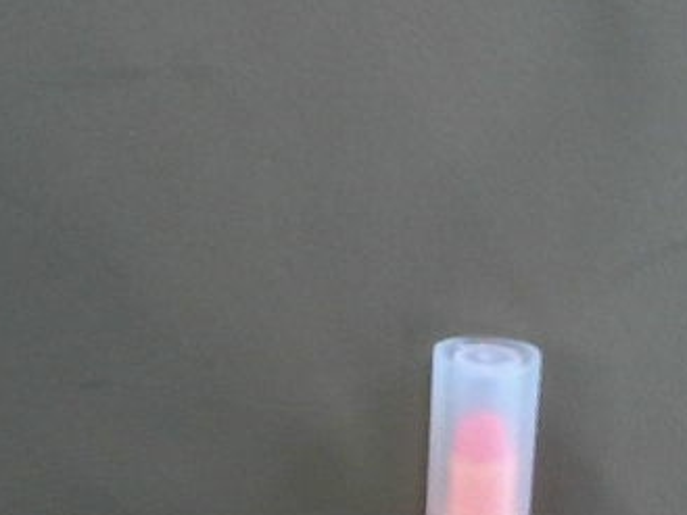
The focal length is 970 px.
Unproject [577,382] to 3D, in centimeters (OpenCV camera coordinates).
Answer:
(3.6, 1.9, 14.7)

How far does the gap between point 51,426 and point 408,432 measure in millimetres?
55

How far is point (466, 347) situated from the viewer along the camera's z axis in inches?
5.63

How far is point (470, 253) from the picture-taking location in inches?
5.64

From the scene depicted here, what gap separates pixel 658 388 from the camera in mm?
146

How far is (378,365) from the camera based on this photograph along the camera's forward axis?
0.148 meters

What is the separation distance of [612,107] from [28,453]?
0.103 metres

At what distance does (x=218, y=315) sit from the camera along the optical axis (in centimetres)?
14.8

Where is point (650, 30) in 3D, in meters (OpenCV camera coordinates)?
(0.043, -0.032, 0.134)

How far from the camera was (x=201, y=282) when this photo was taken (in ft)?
0.482

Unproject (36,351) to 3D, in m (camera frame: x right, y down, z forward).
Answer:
(-0.046, 0.014, 0.151)

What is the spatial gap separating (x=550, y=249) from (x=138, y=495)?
0.074 m

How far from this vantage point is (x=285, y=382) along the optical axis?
0.491ft

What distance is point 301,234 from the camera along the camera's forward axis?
0.473 ft

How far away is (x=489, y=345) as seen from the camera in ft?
0.469

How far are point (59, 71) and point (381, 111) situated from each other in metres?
0.046

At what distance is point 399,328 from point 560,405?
28mm
